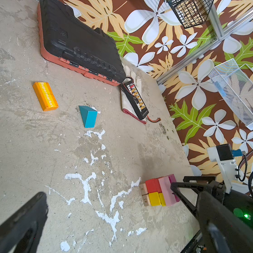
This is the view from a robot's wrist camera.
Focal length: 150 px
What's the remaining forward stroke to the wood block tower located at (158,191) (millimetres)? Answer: approximately 201 millimetres
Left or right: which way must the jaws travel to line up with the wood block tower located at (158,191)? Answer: right
